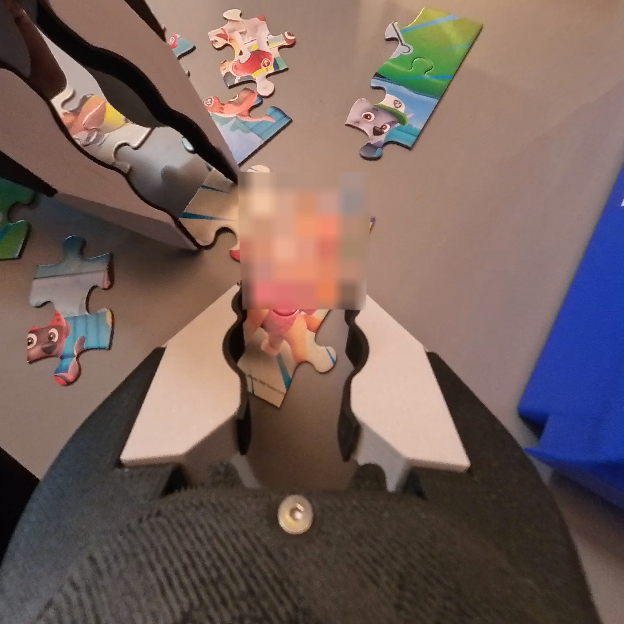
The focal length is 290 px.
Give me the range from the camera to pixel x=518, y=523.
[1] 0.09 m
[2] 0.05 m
[2] 0.05 m

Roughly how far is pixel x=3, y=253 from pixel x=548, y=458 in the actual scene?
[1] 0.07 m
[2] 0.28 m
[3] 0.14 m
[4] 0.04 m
[2] 0.28 m

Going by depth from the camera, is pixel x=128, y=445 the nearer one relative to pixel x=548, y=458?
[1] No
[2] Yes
[2] Yes

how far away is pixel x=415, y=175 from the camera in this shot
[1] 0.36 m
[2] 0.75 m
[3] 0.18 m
[3] 0.18 m

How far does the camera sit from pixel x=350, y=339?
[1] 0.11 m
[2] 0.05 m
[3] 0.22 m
[1] 0.11 m

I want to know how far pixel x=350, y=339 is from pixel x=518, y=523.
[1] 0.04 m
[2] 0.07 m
[2] 0.07 m

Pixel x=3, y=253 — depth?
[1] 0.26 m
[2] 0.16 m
[2] 0.16 m

